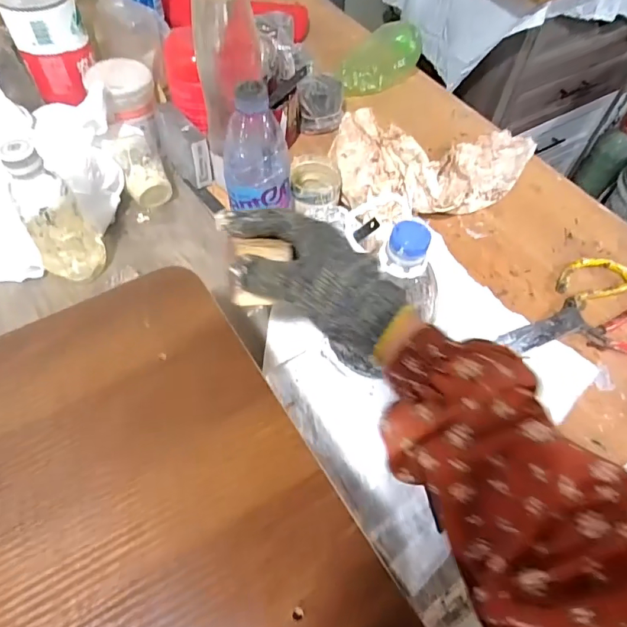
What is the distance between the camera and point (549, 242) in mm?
582

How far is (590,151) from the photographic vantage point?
5.303ft

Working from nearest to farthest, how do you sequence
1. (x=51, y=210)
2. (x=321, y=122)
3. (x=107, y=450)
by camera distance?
(x=107, y=450) < (x=51, y=210) < (x=321, y=122)

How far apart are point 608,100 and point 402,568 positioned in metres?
1.485

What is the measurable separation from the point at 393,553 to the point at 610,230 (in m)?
0.482

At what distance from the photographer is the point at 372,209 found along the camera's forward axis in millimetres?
526

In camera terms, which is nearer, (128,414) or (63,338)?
(128,414)

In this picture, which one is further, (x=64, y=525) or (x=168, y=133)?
(x=168, y=133)

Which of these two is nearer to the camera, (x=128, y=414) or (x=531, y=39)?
(x=128, y=414)

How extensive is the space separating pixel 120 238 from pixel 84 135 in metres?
0.126

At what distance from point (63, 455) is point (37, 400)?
4.7cm

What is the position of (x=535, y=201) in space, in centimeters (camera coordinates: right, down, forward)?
(30.2, -15.3, 62.9)

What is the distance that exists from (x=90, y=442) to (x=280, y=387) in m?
0.195

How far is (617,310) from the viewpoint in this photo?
0.523 metres

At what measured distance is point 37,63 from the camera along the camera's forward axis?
22.27 inches

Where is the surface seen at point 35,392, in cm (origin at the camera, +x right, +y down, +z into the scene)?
(-19.3, 5.5, 32.0)

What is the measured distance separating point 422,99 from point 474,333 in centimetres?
41.5

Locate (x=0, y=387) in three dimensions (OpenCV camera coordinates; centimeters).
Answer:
(-21.7, 5.2, 32.0)

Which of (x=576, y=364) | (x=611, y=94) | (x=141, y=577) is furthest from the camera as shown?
(x=611, y=94)

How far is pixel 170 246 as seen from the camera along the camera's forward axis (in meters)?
0.555

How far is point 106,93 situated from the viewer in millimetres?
557

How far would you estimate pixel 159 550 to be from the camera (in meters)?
0.274

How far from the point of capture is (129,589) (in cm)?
26.2
